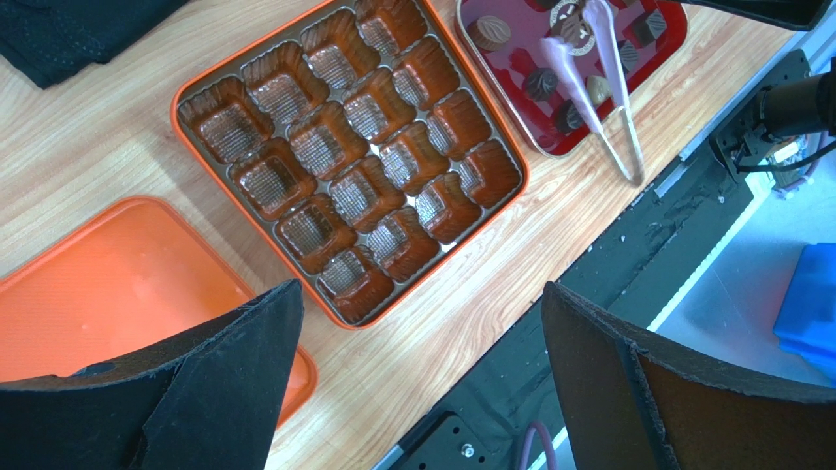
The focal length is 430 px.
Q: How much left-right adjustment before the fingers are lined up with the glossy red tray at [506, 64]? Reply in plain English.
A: Just about 0.07 meters right.
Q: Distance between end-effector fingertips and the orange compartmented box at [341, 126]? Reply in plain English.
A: About 0.19 meters.
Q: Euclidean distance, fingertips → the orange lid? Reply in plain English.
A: I'd put it at 0.23 meters.
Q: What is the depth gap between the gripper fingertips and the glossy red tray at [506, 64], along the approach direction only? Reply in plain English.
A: 0.28 meters ahead.
